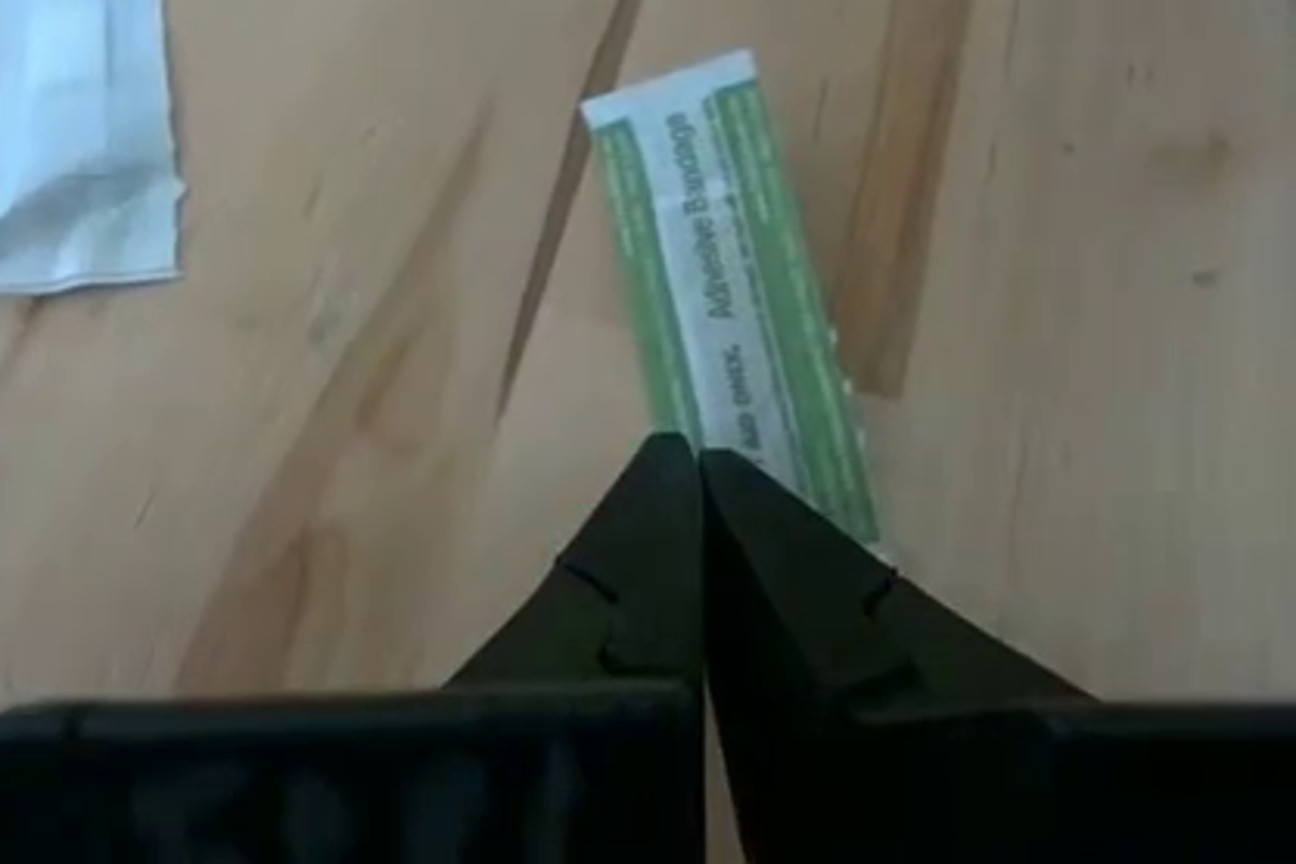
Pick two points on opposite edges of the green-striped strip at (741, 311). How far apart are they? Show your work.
Actual size ≈ 2.1 cm
Edges: (639, 336), (817, 293)
Apparent size = √((817 − 639)² + (336 − 293)²) = 183 px
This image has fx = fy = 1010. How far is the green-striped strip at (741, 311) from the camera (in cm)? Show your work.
Depth = focal length × actual size ÷ apparent size = 1010 × 2.1 ÷ 183 = 11.6 cm
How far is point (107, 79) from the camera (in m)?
0.127
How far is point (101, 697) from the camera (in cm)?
10.1
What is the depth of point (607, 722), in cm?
3.5
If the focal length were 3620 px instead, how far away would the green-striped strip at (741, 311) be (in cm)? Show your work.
Depth = focal length × actual size ÷ apparent size = 3620 × 2.1 ÷ 183 = 41.5 cm
